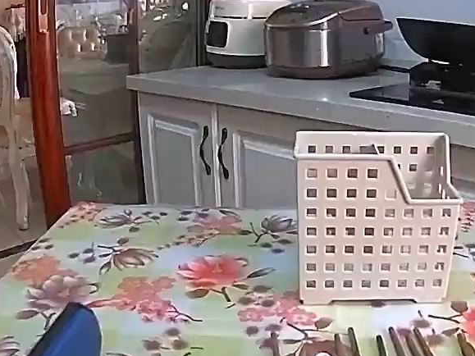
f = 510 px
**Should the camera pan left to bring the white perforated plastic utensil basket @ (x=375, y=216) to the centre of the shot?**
No.

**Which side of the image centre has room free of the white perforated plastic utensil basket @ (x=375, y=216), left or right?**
Left.

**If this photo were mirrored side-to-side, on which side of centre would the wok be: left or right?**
Left.

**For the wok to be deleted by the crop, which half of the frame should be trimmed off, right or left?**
Right.

